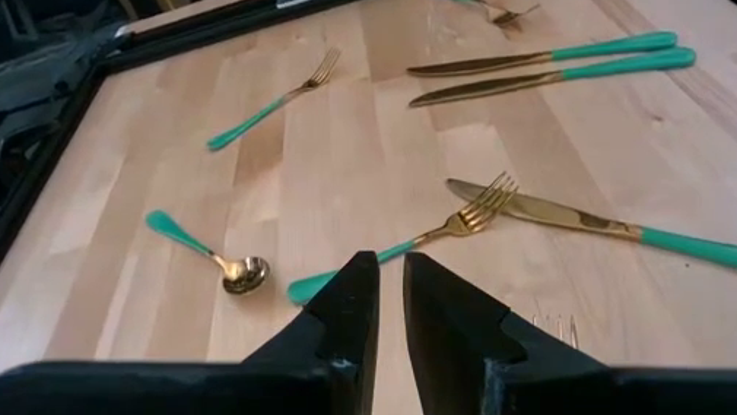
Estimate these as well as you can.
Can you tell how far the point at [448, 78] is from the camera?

approximately 46.0 centimetres

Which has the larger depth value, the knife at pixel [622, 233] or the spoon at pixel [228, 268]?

the spoon

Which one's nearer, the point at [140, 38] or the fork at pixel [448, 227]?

the fork at pixel [448, 227]

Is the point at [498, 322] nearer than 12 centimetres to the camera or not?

yes

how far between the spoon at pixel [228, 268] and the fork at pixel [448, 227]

approximately 16.7 centimetres

